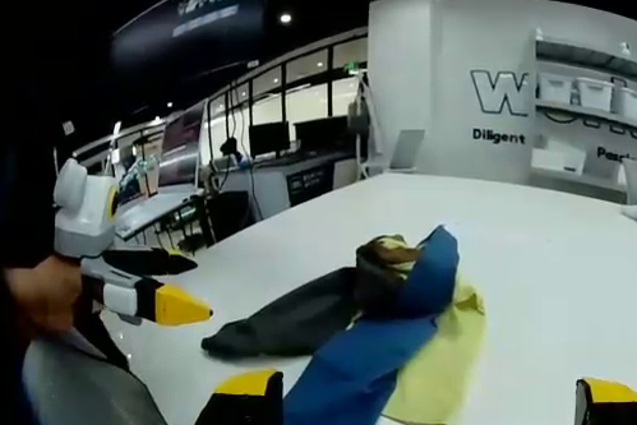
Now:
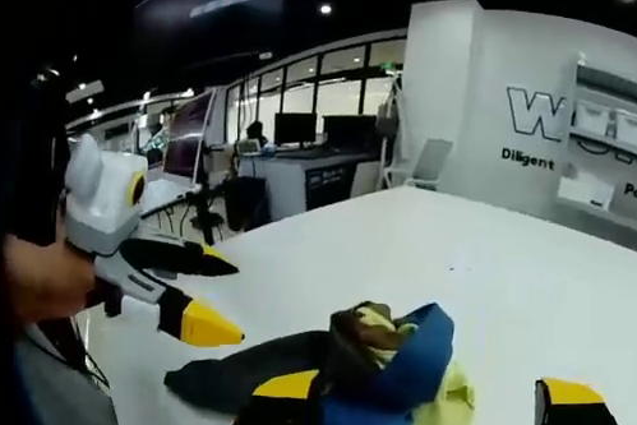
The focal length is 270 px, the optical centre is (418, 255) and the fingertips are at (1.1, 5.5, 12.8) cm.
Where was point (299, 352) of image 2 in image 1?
[329, 290]
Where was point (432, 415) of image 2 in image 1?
[451, 321]
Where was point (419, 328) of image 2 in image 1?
[430, 245]
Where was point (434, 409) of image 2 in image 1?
[452, 316]
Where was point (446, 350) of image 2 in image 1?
[454, 256]
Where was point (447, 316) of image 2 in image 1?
[451, 235]
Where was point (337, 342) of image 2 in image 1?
[364, 268]
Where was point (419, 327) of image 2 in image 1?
[429, 244]
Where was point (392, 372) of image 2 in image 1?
[413, 280]
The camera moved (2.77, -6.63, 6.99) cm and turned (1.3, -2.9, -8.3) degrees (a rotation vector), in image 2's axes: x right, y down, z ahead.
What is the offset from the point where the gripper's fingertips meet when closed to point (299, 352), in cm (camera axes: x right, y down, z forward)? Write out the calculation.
In image 1: (329, 290)
Lens distortion: too large to triangulate
Depth by eye ~ 24.2 cm
Right of the camera ~ -12.0 cm
Down from the camera ~ 9.8 cm
Offset = (right, down, depth) - fingertips = (-12.0, 9.8, 24.2) - (1.1, 5.5, 12.8) = (-13.1, 4.3, 11.4) cm
Between the fingers? no
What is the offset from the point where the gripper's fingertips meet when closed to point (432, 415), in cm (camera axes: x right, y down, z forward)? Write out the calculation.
In image 1: (451, 321)
Lens distortion: too large to triangulate
Depth by eye ~ 23.0 cm
Right of the camera ~ 1.3 cm
Down from the camera ~ 15.5 cm
Offset = (right, down, depth) - fingertips = (1.3, 15.5, 23.0) - (1.1, 5.5, 12.8) = (0.2, 10.0, 10.2) cm
Between the fingers? no
